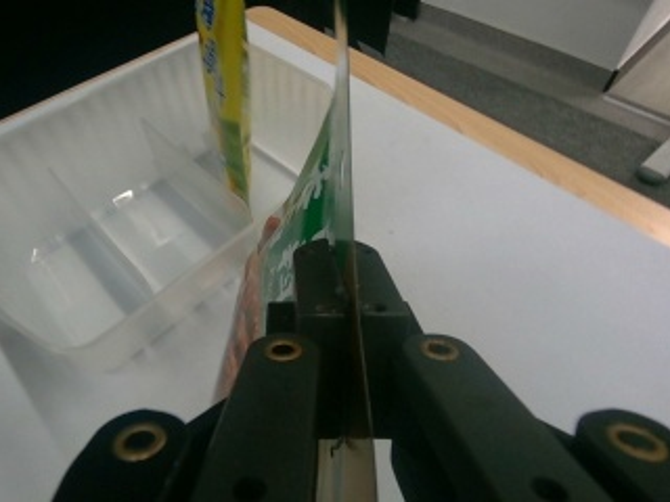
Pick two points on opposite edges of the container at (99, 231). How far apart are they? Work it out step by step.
Real span ≈ 16.7 cm
Opposite edges: (83, 87), (214, 286)
Span in the image = √((214 - 83)² + (286 - 87)²) = 238 px
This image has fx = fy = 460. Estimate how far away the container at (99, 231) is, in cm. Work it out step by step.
Distance from the camera = focal length × real span / span in the image = 460 × 16.7 / 238 = 32.3 cm
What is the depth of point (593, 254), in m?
0.32
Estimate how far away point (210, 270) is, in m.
0.28
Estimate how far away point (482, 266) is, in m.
0.32
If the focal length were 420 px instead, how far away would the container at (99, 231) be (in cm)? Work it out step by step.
Distance from the camera = focal length × real span / span in the image = 420 × 16.7 / 238 = 29.5 cm
